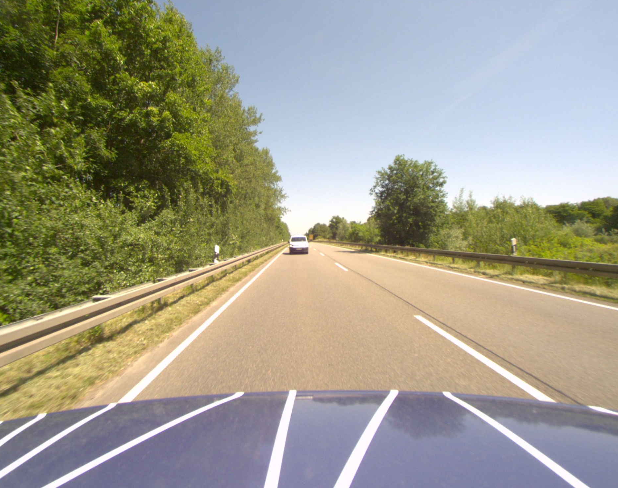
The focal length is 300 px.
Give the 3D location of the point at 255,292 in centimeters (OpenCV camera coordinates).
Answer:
(-166, 150, 914)

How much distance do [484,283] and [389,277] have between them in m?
3.15

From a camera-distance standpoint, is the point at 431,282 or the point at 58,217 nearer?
the point at 58,217

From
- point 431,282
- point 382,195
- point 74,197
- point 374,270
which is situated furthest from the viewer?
point 382,195

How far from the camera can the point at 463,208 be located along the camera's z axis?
139 feet

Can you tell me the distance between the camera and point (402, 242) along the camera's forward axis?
2757cm

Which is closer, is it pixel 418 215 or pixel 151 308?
pixel 151 308

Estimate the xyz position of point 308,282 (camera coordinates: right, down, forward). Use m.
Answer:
(-0.07, 1.41, 10.99)

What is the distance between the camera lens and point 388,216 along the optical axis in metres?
27.7

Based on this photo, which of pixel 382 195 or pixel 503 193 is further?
pixel 503 193

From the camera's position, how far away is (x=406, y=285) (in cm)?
996

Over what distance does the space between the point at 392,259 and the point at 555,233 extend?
2014cm

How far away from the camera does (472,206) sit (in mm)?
40369

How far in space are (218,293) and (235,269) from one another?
5439 millimetres

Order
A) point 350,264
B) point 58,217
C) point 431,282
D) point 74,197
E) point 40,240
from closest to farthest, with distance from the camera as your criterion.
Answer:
point 40,240 < point 58,217 < point 74,197 < point 431,282 < point 350,264

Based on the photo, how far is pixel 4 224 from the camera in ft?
18.7

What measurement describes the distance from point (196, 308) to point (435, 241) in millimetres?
23609

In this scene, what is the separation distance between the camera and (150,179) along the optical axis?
13316mm

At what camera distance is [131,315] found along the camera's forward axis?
4.48m

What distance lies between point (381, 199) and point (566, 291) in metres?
22.1

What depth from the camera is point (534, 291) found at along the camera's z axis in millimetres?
8547

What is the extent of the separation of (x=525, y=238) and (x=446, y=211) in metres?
11.4

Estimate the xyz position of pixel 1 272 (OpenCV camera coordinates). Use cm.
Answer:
(-606, 56, 559)
